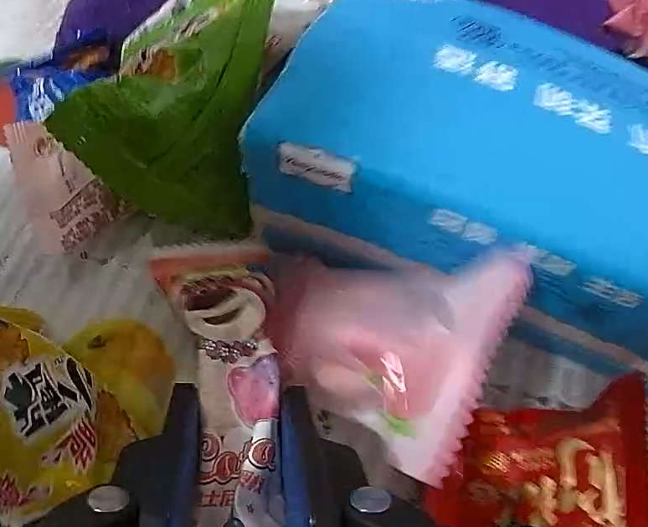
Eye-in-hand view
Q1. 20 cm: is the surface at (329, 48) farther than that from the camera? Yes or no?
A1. No.

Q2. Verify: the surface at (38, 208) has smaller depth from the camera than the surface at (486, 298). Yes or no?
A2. No.

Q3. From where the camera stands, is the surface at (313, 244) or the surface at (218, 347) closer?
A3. The surface at (218, 347).

